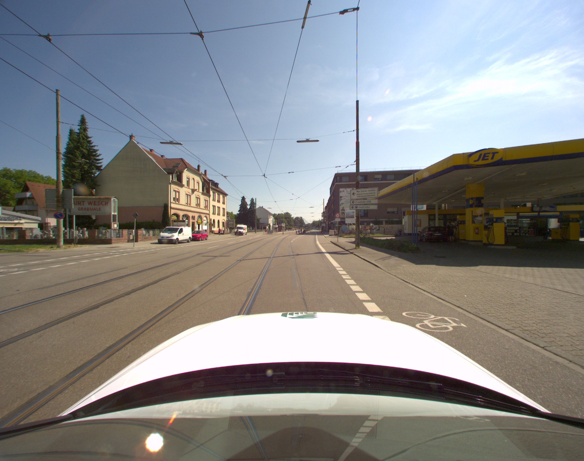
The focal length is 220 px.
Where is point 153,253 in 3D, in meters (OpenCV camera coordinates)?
(-8.85, 1.51, 13.61)

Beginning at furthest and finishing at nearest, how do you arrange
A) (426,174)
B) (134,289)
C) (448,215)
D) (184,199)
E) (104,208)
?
1. (184,199)
2. (448,215)
3. (104,208)
4. (426,174)
5. (134,289)

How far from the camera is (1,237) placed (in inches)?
858

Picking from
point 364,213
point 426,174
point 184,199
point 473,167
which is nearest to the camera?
point 473,167

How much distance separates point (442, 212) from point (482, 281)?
89.8 feet

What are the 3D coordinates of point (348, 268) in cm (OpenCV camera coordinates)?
(205, 151, 852)

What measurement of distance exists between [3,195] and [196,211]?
64.6 m

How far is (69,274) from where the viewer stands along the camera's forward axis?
7.25 meters

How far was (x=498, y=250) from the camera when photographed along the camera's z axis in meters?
12.4

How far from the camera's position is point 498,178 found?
1553 centimetres

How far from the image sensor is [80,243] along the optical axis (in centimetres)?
2062

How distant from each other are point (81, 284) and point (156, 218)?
1353 inches

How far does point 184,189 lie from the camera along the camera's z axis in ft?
133

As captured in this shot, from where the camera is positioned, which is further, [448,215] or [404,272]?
[448,215]

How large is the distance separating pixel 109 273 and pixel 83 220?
1488 inches

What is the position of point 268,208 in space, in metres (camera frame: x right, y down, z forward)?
(-9.53, -7.17, 76.13)

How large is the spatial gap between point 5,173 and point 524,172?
439 feet

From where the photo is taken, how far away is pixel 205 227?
49990mm

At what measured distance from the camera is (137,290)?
5432mm

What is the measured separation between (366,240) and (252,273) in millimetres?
16375

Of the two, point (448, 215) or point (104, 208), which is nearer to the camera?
point (104, 208)

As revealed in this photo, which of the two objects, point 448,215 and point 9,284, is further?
point 448,215

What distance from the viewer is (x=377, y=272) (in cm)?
782
